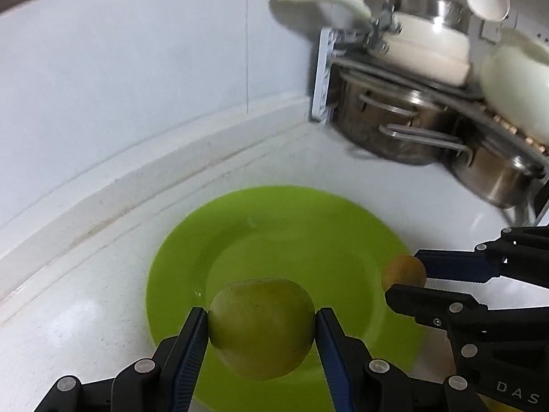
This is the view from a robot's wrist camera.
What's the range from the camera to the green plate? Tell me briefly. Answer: That's 0.251 m.
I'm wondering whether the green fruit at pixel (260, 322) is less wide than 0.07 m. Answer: Yes
